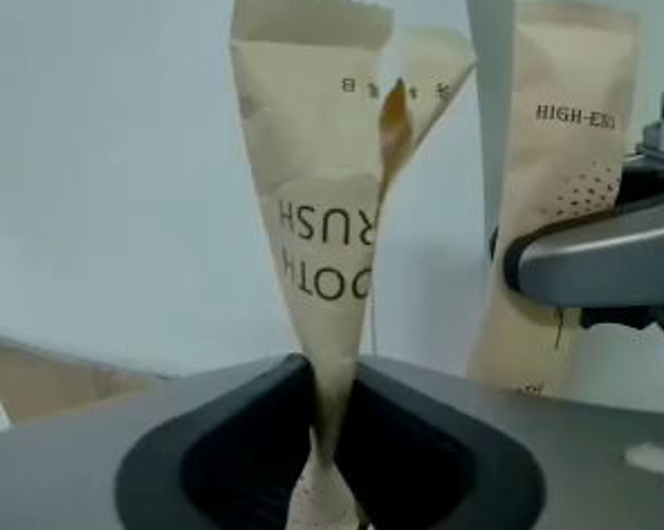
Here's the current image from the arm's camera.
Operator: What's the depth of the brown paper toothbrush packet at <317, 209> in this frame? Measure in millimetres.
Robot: 84
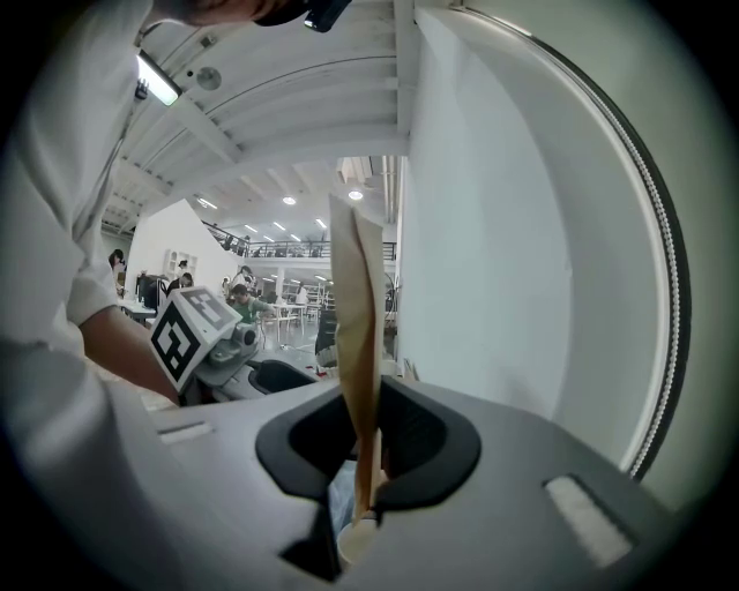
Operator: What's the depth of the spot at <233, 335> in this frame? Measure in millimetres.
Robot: 154
